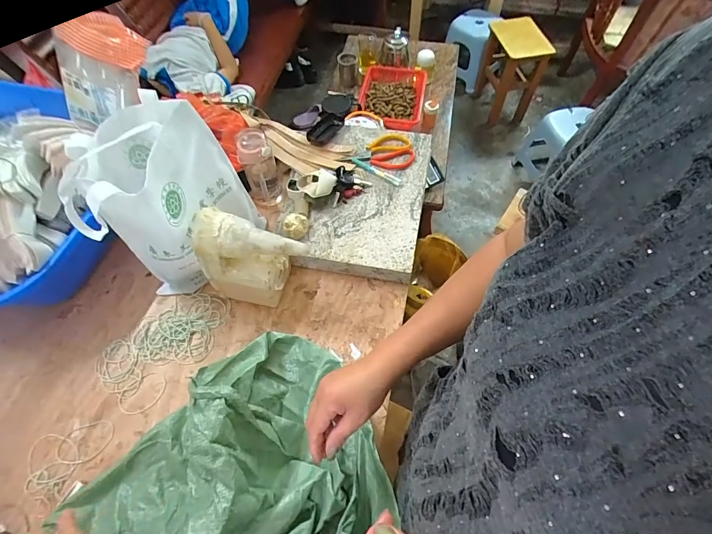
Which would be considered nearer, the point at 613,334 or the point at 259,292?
the point at 613,334

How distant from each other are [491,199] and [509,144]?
1.478ft

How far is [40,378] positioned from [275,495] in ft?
1.686

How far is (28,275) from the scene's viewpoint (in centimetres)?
58.6

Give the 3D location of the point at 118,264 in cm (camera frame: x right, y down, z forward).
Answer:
(-50.8, -0.4, 77.3)

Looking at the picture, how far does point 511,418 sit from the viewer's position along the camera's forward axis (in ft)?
0.618

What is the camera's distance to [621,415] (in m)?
0.158

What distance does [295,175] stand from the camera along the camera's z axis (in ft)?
2.703

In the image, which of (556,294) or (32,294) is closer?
(556,294)

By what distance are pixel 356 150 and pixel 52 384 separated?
78.0cm

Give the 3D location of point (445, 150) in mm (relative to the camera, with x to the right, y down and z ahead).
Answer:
(317, -413, 1280)

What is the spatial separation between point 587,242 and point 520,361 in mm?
77

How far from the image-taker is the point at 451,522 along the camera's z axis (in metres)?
0.240

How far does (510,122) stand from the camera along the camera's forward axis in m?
1.999

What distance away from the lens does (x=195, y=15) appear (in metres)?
1.610

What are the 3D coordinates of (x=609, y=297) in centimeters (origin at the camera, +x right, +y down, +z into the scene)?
(12.7, 1.5, 18.1)

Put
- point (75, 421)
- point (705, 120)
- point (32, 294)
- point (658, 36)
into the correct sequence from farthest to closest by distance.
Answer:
point (658, 36), point (32, 294), point (75, 421), point (705, 120)

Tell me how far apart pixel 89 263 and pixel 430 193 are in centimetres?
91.7

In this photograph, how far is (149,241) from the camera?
58.3cm

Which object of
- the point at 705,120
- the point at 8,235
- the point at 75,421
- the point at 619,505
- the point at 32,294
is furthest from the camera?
the point at 32,294

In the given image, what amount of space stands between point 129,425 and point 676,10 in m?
2.294

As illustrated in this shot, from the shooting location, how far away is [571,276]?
198mm

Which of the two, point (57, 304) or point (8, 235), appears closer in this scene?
point (8, 235)
